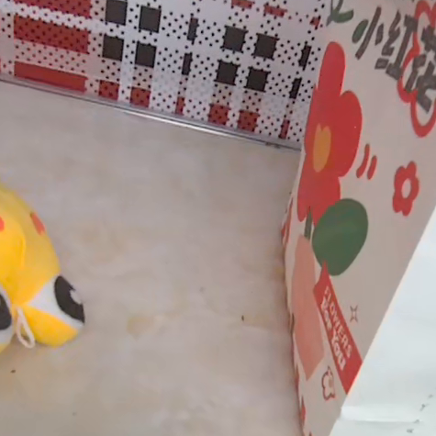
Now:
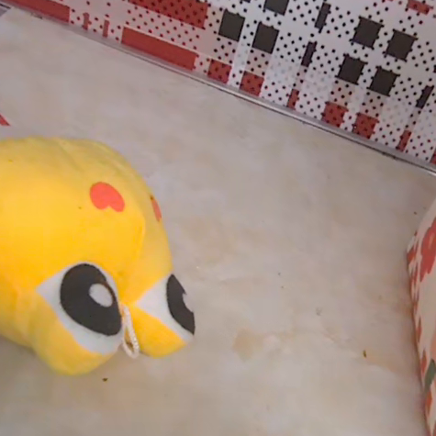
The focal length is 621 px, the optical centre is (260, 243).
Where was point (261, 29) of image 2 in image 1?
[140, 48]
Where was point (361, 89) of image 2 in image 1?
[239, 89]
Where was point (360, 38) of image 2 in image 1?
[229, 44]
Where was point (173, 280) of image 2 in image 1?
[60, 280]
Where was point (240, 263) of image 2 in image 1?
[130, 258]
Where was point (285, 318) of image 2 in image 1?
[171, 298]
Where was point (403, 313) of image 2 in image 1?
[277, 280]
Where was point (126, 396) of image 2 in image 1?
[32, 381]
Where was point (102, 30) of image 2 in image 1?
out of view
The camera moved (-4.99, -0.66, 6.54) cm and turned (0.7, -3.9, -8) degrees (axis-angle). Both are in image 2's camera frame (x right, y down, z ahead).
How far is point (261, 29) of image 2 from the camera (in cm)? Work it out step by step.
Same point in image 1: (140, 48)
Lens distortion: small, but non-square pixels can throw off triangulation
Depth by eye: about 52.6 cm
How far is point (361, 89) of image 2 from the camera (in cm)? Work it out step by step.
Same point in image 1: (239, 89)
Lens distortion: small, but non-square pixels can throw off triangulation
Depth by eye: about 54.8 cm
